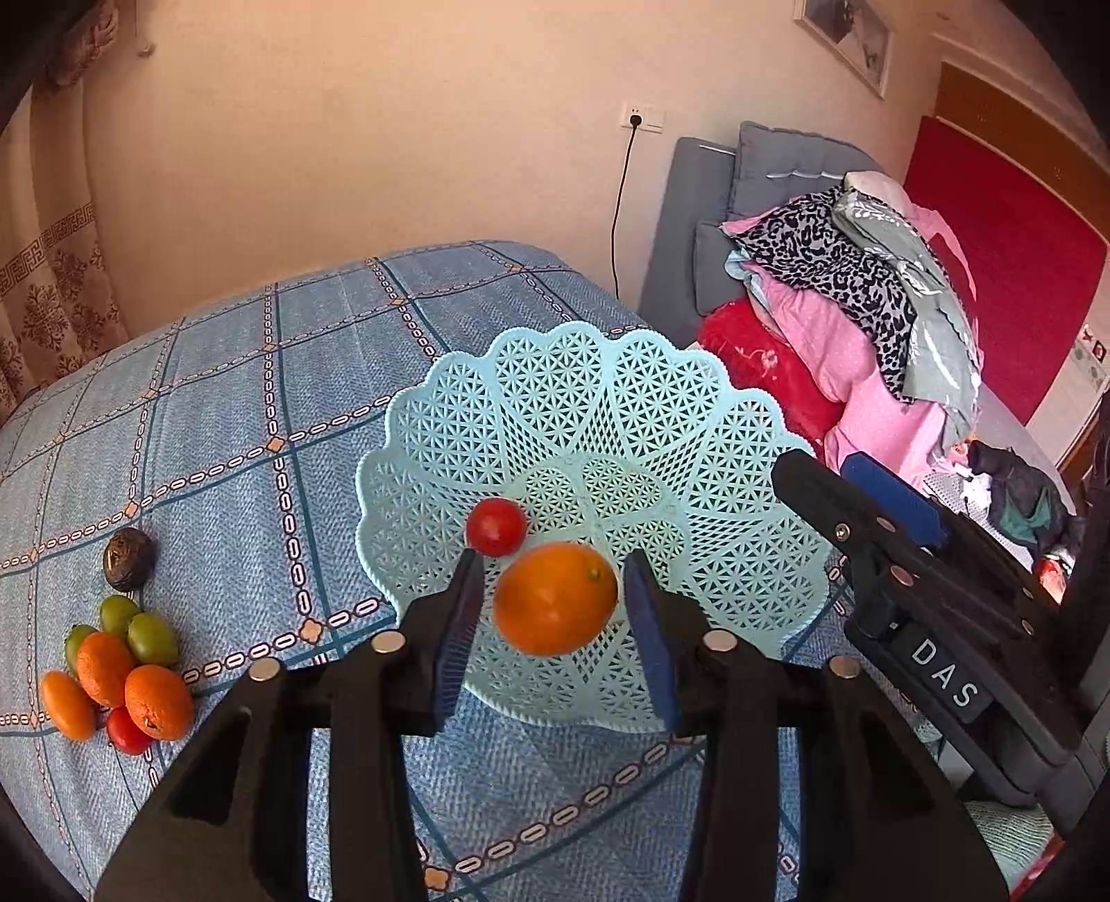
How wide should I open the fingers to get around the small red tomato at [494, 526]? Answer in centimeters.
Roughly 2.9 cm.

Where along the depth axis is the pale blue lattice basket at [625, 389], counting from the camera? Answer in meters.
0.258 m.

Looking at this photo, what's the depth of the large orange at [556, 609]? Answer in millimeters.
It's 109 mm away.

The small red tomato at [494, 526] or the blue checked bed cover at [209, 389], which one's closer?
the small red tomato

